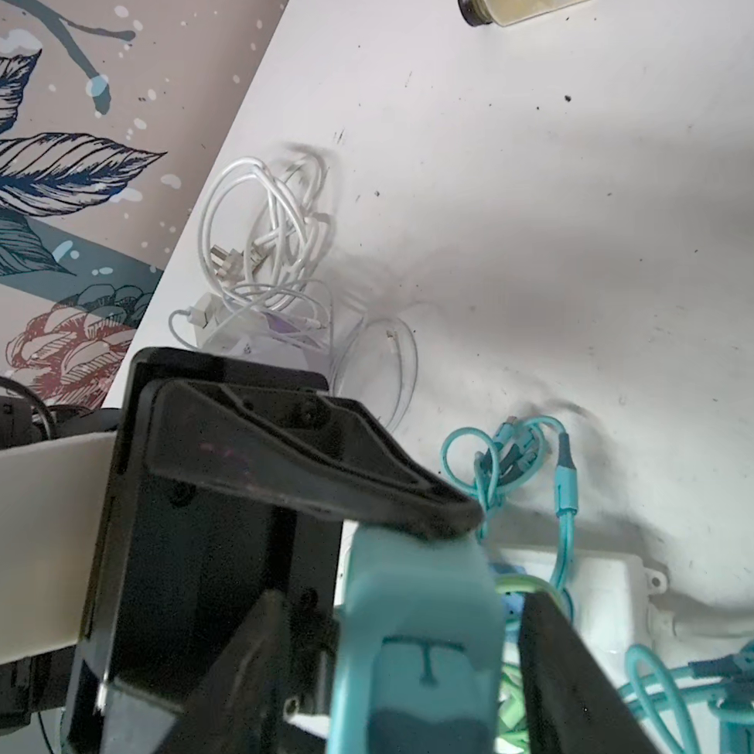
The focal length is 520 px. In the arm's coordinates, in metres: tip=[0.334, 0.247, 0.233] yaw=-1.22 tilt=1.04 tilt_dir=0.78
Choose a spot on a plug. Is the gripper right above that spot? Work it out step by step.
Plug: pixel (419, 634)
Spot straight below the gripper: (398, 615)
Offset right in the image ≈ 0.011 m
Offset up in the image ≈ -0.002 m
Image right, in the arm's axes = (cos(yaw), sin(yaw)) = (cos(-1.22), sin(-1.22)) = (0.344, -0.939)
Image up, in the arm's axes = (-sin(yaw), cos(yaw)) = (0.939, 0.344)
Move = offset right * image right + offset up * image up = 0.011 * (0.344, -0.939) + (-0.002) * (0.939, 0.344) = (0.002, -0.011) m
Target = tip + move = (0.334, 0.247) + (0.002, -0.011) = (0.336, 0.236) m
Distance to move = sqrt(0.002^2 + (-0.011)^2) = 0.011 m
Lined up (within 0.02 m)? 0.011 < 0.02, so yes
